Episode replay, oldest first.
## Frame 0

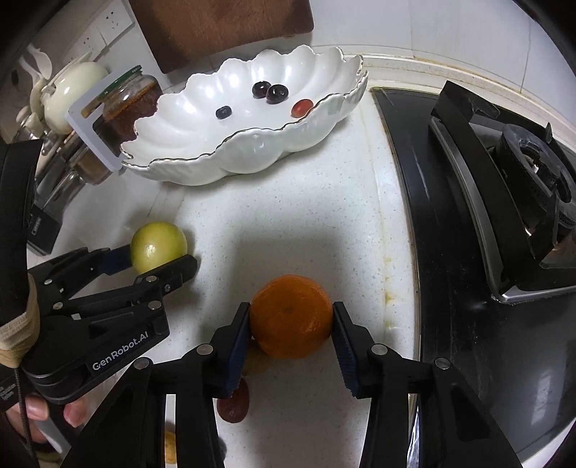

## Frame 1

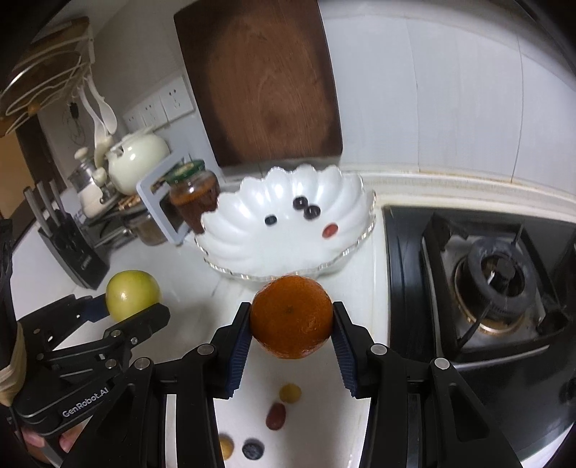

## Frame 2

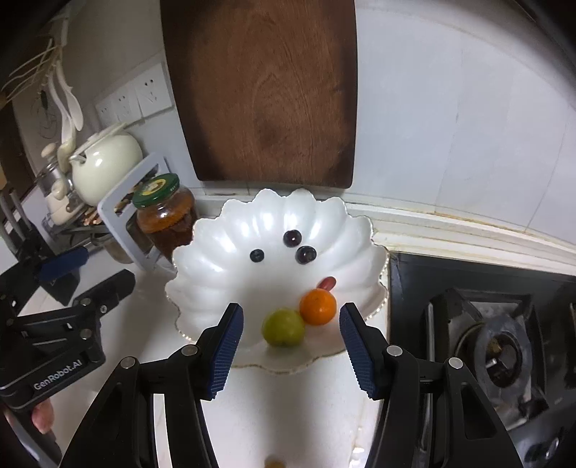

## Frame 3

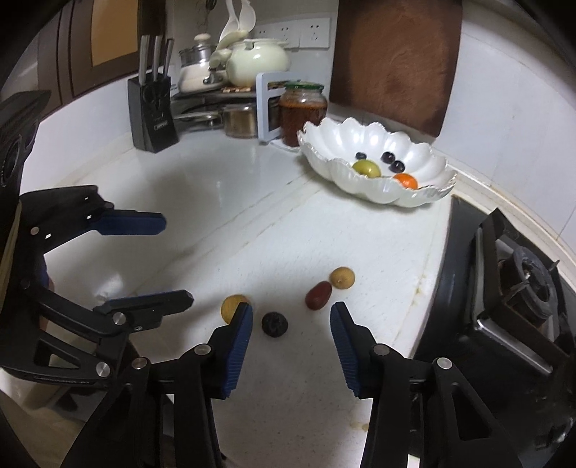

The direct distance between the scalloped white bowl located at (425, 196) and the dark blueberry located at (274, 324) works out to 243 mm.
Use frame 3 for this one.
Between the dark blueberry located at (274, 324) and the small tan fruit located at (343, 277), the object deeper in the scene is the small tan fruit.
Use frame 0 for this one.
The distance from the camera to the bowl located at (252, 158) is 146 mm.
